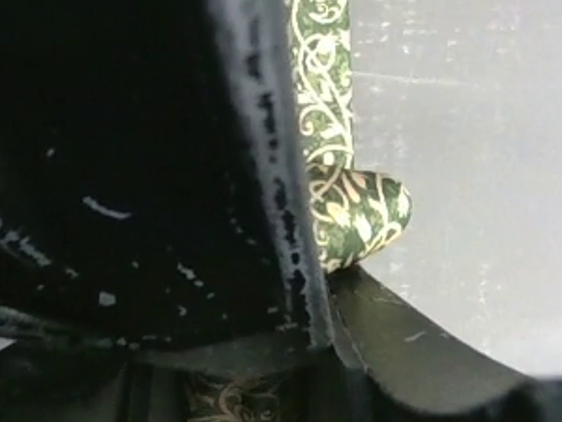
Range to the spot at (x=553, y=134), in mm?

Looks like 159mm.

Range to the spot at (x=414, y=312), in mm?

Looks like 97mm.

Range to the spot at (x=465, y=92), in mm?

Looks like 153mm.

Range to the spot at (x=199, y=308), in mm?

Looks like 82mm.

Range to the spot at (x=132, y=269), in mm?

Looks like 75mm.

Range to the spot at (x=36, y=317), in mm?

Looks like 79mm.

